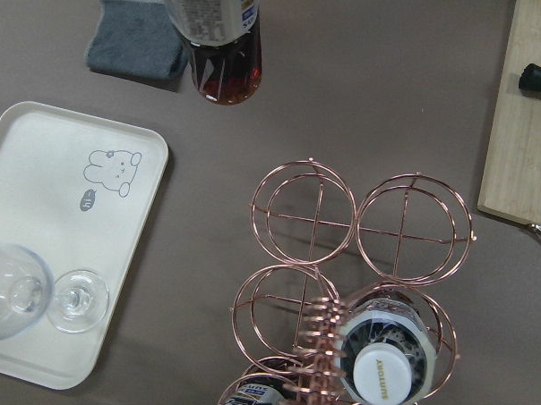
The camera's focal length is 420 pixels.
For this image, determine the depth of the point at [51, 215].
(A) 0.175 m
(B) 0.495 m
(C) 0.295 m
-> B
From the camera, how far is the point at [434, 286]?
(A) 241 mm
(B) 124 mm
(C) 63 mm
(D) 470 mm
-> D
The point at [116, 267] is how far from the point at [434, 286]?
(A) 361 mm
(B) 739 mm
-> A
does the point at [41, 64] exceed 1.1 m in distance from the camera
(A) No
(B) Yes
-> A
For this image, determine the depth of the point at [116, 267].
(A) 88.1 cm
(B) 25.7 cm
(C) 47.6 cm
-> C
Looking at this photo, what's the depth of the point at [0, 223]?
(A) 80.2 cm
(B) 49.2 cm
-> B
